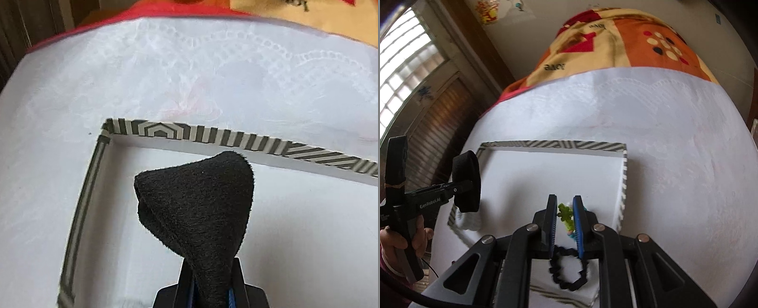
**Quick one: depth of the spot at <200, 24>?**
25.1 cm.

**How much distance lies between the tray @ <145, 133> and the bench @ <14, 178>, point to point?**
12.9 cm.

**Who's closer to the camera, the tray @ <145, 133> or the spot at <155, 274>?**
The spot at <155, 274>.

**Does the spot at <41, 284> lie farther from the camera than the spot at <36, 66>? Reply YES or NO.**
NO.

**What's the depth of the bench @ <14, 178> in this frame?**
19.8 cm.

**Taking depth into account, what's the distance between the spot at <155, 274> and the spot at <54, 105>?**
18.8 cm.

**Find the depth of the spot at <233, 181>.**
10.3 cm.

